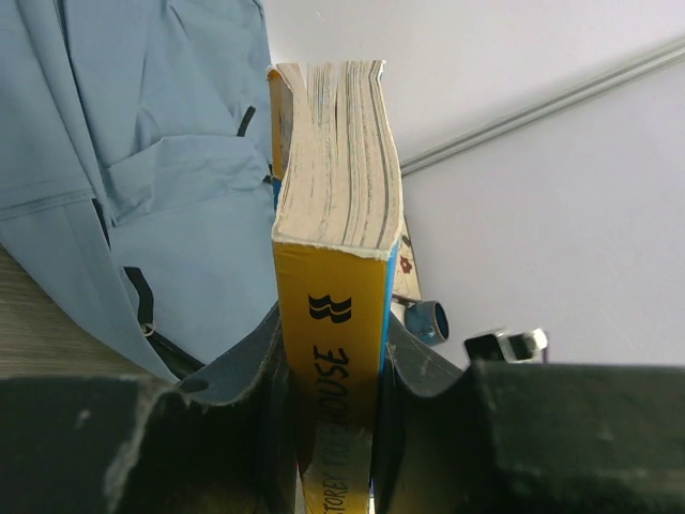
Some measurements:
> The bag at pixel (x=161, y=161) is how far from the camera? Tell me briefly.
Estimated at 34.7 cm.
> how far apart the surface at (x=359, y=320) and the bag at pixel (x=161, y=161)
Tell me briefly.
They're about 32.5 cm apart.
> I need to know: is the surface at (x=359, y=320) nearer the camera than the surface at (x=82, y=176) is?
yes
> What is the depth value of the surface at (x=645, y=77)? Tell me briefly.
About 77.2 cm.
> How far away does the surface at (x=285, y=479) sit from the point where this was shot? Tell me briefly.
Roughly 9.5 cm from the viewpoint.
